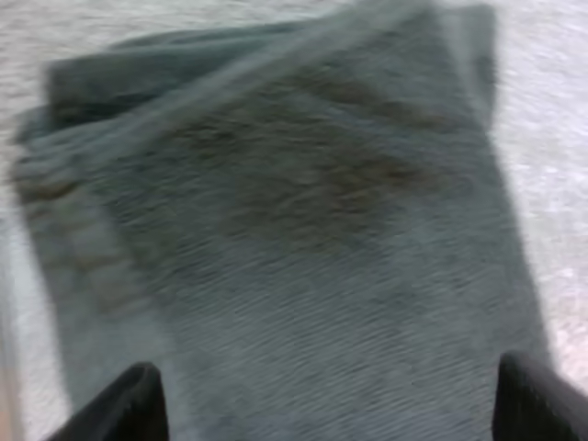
1. How much distance separates the camera from the towel at pixel <294, 212>?
7.0 inches
2. Need depth of the spot at pixel <177, 183> from the camera.
6.9 inches
3. depth from camera for the spot at pixel <446, 217>
7.0 inches
